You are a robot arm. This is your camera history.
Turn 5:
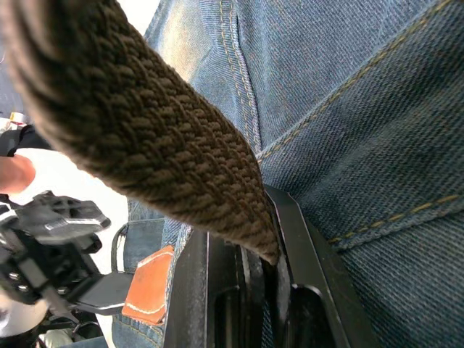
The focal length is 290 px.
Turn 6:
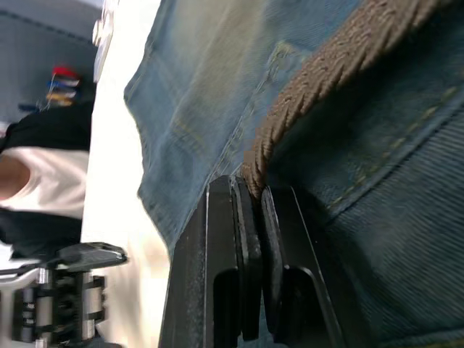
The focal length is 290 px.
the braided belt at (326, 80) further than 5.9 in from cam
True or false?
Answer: false
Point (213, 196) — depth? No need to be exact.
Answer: 3 in
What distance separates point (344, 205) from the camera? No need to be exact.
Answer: 3 in
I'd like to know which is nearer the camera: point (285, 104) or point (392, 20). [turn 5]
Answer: point (392, 20)
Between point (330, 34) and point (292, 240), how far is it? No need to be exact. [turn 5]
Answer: 3 in
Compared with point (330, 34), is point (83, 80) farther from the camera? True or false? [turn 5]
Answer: false
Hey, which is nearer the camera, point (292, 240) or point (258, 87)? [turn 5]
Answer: point (292, 240)
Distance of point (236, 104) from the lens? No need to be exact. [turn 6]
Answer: 5 in
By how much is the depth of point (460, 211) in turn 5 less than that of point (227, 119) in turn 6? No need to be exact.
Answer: 3 in
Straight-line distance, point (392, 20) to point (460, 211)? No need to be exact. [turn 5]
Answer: 2 in
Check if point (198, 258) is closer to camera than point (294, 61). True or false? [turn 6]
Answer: true
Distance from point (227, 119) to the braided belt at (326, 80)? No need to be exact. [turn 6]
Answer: 3 in
